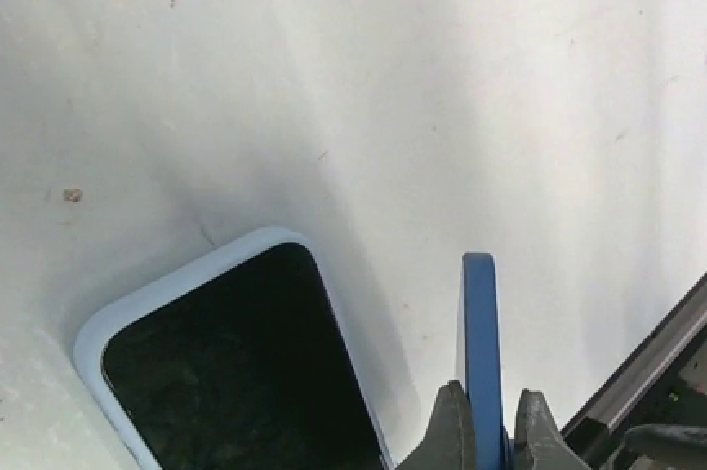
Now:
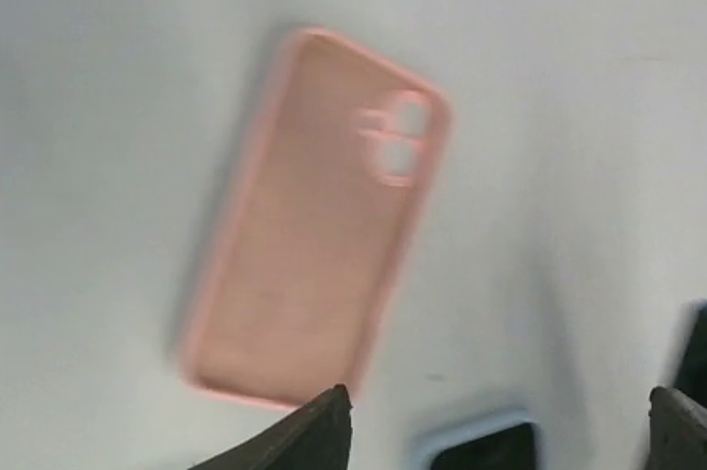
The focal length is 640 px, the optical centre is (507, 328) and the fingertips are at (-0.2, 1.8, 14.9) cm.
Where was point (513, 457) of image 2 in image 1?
[278, 289]
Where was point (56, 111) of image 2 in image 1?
out of view
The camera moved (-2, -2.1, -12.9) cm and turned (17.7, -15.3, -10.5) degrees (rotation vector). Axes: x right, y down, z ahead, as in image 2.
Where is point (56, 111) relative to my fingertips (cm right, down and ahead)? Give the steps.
In image 1: out of view, so can't triangulate
Depth ≈ 21.2 cm
Right of the camera ≈ -15.1 cm
Down from the camera ≈ -7.3 cm
From the fingertips = (right, down, depth) - fingertips = (-15.1, -7.3, 21.2) - (-0.2, 1.8, 14.9) = (-14.9, -9.1, 6.3) cm
If I closed now, would that point be between the fingertips? no
